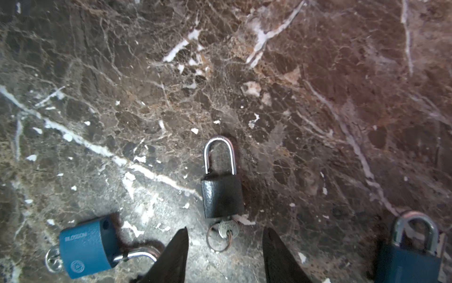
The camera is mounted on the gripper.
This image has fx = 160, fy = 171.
Sorting the blue padlock at column 87, row 254 and the silver key at column 229, row 225 by pixel x in descending order, which comes first, the blue padlock at column 87, row 254 or the silver key at column 229, row 225?
The silver key.

Is it accurate to tell a viewer of this photo that the dark padlock at column 222, row 187 sits on the right side of the blue padlock at column 87, row 254?
Yes.

